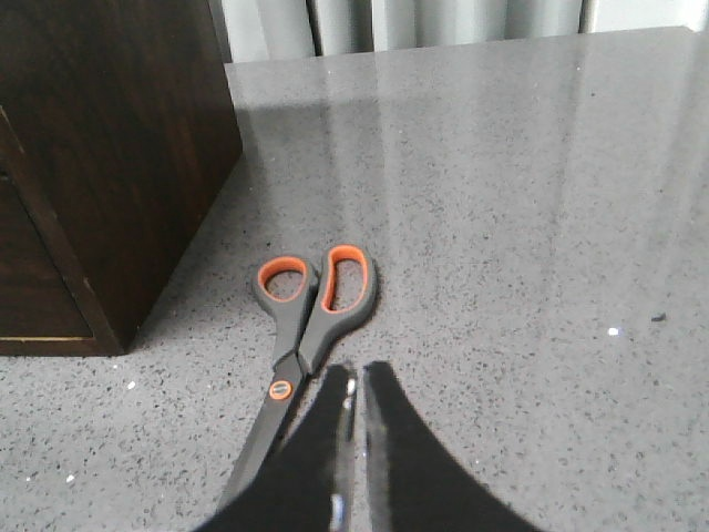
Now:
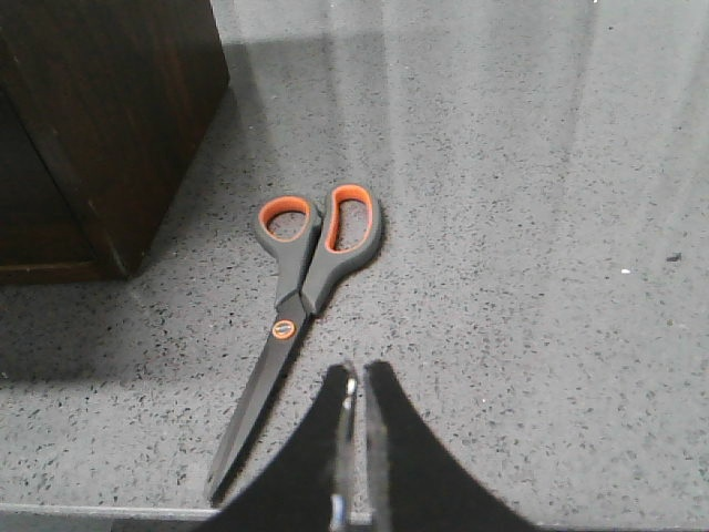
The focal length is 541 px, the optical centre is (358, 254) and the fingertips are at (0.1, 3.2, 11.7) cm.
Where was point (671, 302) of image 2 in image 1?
[658, 362]
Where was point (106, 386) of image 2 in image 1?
[105, 447]
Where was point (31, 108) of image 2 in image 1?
[36, 190]
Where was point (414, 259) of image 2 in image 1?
[408, 319]
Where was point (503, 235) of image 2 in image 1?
[494, 295]
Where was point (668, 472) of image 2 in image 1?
out of view
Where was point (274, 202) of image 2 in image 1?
[272, 262]
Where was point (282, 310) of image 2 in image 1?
[279, 370]
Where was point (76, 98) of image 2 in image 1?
[82, 177]
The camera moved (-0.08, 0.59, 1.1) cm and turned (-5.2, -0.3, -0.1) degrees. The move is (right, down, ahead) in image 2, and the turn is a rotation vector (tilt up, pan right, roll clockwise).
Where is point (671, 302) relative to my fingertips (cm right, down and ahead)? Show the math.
In image 1: (658, 362)
Lens distortion: small
Corrected for the turn = (658, 362) rotated by (5.2, 0.3, 0.1) degrees = (657, 312)
Parallax in x = 657 - 671 = -14 px
Pixels from centre = 657 - 358 = 299 px
Depth = (focal length * move right - pixels from centre * move ahead) / parallax = (541 * (-0.08) - 299 * 1.1) / (-14) = (-43.28 - 328.9) / (-14) = -372.18 / (-14) = 26.6 cm
Right of the camera ~ 15.2 cm
Down from the camera ~ 2.3 cm
Offset = (right, down, depth) - fingertips = (15.2, 2.3, 26.6) - (0.1, 3.2, 11.7) = (15.1, -0.9, 14.9) cm
Between the fingers? no
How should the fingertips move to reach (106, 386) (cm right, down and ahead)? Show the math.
In image 1: (105, 447)
Lens distortion: small
Corrected for the turn = (105, 447) rotated by (5.2, 0.3, 0.1) degrees = (115, 392)
Parallax in x = 115 - 106 = 9 px, too small to triangulate
Depth by eye ~ 25.6 cm
Right of the camera = (x - centre x) * depth / focal length = (106 - 358) * 25.6 / 541 = -11.9 cm
Down from the camera = (y - centre y) * depth / focal length = (386 - 254) * 25.6 / 541 = 6.2 cm
Offset = (right, down, depth) - fingertips = (-11.9, 6.2, 25.6) - (0.1, 3.2, 11.7) = (-12.0, 3.0, 13.9) cm
Between the fingers? no
